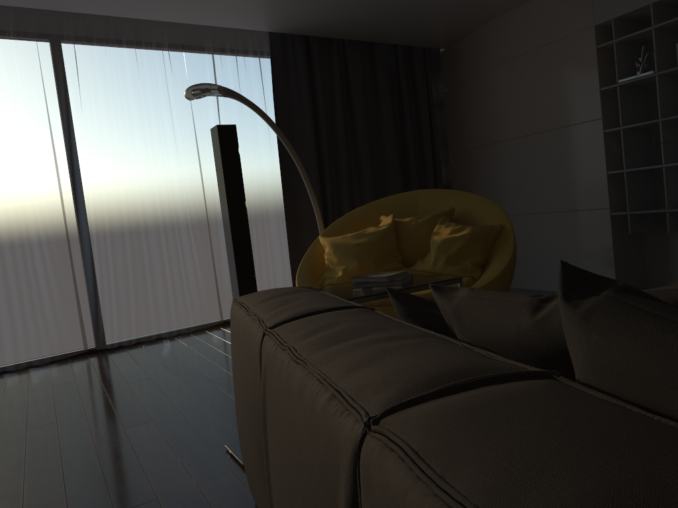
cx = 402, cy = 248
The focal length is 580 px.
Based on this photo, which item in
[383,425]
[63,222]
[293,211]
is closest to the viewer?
[383,425]

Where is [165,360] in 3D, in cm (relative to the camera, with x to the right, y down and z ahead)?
(-167, 79, 410)

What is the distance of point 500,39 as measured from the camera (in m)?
5.29

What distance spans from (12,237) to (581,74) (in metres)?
4.49

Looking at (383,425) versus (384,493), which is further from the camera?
(383,425)

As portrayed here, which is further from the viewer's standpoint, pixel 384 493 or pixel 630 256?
pixel 630 256

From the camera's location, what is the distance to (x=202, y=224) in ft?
16.8

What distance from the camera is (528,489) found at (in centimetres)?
45

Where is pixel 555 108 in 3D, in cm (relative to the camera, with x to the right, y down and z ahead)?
(127, -117, 486)

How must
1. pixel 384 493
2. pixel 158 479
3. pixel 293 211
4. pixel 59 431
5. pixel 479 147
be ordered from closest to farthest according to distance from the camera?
pixel 384 493 → pixel 158 479 → pixel 59 431 → pixel 293 211 → pixel 479 147

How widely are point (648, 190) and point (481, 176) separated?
69.3 inches

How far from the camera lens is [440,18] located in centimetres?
513

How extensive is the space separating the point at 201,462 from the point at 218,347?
216cm

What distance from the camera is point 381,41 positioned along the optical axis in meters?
5.64

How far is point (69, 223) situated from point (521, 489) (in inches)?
191

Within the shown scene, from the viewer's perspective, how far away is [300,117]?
5.33 meters

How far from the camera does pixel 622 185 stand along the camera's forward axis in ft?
15.1

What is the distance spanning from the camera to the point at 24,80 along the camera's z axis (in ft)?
14.2

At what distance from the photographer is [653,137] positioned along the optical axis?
4540mm

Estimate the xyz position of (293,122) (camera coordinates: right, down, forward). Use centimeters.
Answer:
(-100, -115, 532)

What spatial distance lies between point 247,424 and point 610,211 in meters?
3.72

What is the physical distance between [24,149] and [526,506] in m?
4.90

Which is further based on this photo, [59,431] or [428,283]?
[59,431]
